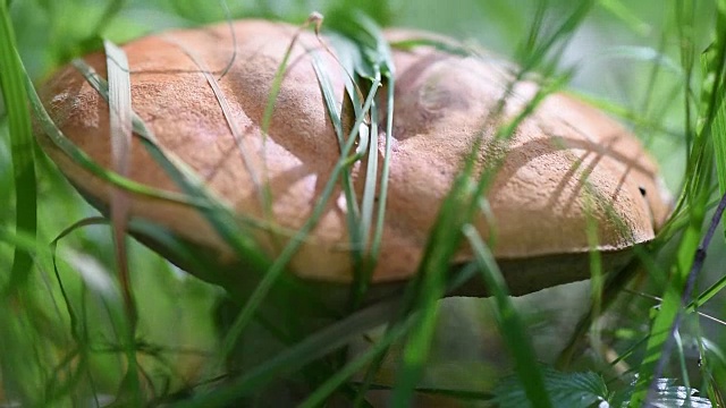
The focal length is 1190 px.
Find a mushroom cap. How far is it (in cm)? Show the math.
Pixel: (422, 156)
Endpoints: (45, 102), (667, 202)
Apparent span = √((667 − 45)² + (202 − 102)²) = 630 px
Actual span ≈ 11.9 cm
Distance from the camera = focal length × actual span ÷ apparent span = 1190 × 11.9 ÷ 630 = 22.5 cm
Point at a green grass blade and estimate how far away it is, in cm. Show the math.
Pixel: (297, 238)
Endpoints: (227, 349), (377, 84)
Apparent span = √((377 − 227)² + (349 − 84)²) = 305 px
Actual span ≈ 5.3 cm
Distance from the camera = focal length × actual span ÷ apparent span = 1190 × 5.3 ÷ 305 = 20.7 cm
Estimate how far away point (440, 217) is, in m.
0.21
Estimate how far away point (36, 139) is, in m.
0.23
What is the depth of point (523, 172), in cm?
22.4
